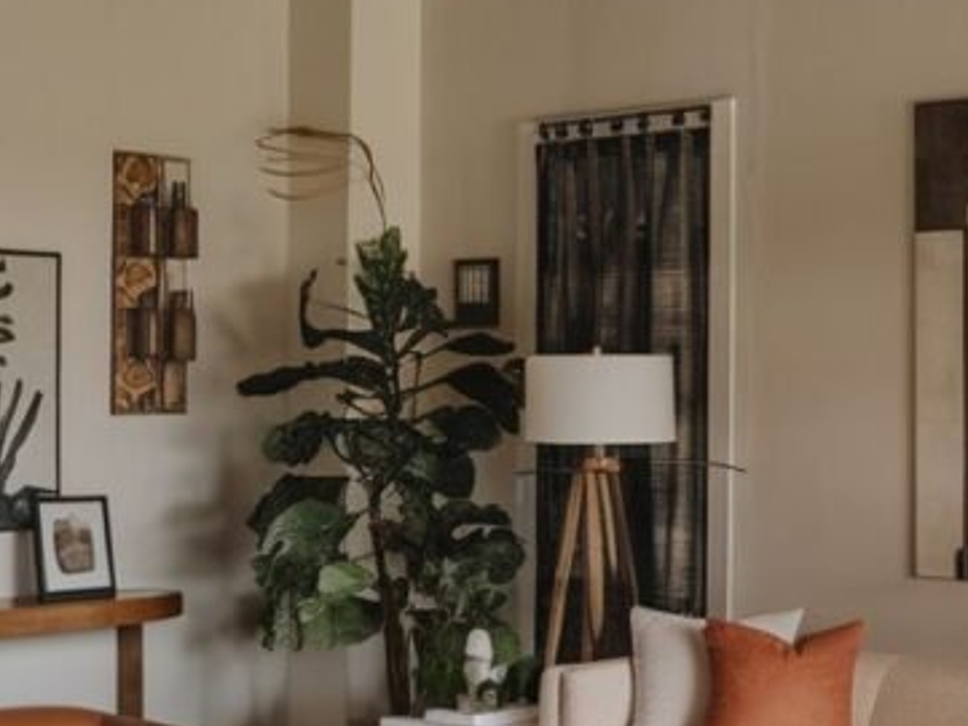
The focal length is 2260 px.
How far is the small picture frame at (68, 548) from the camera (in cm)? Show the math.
Opposite edges: (74, 495), (74, 599)
Actual size ≈ 32.5 cm
Size in pixels = 599 - 495 = 104 px
Depth = focal length * actual size / size in pixels = 2260 * 32.5 / 104 = 706.2 cm
